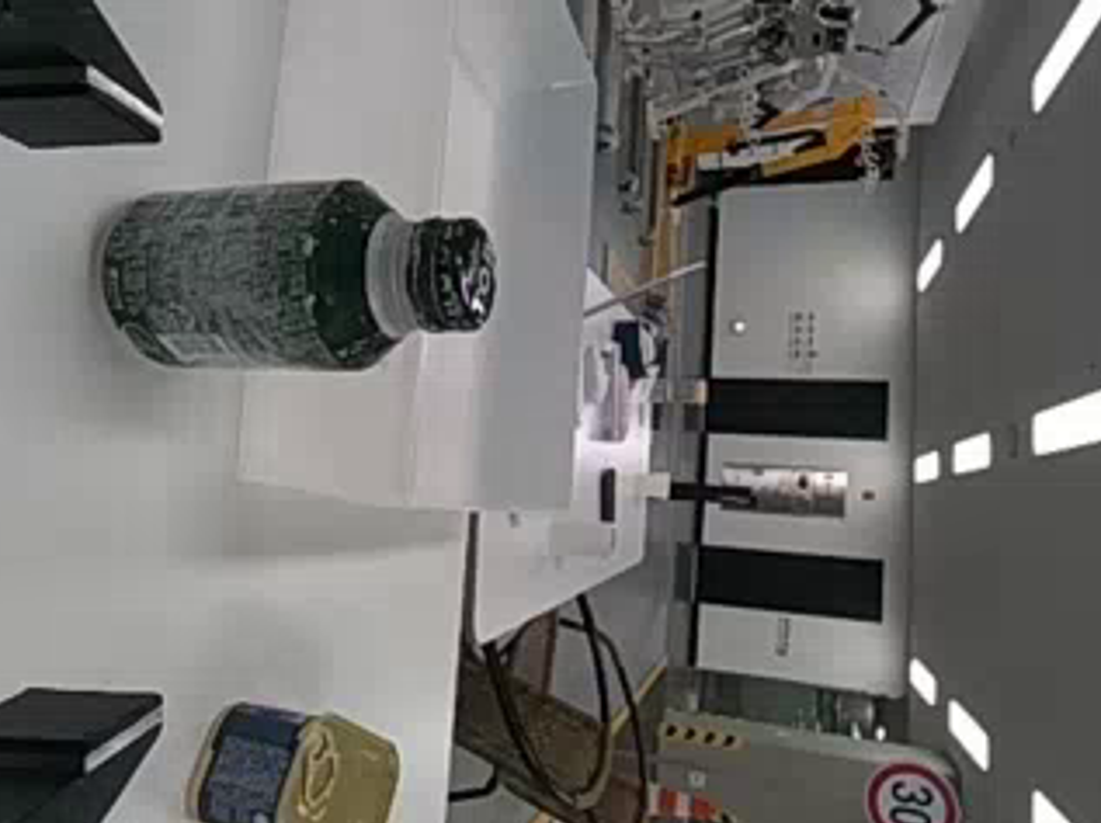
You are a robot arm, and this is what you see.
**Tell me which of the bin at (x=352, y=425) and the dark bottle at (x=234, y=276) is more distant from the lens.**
It's the bin.

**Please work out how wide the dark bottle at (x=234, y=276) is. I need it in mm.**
roughly 59 millimeters

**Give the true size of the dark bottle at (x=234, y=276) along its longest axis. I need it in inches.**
That's around 5.4 inches.

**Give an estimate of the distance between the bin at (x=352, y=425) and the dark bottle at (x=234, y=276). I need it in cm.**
That's roughly 9.3 centimeters.

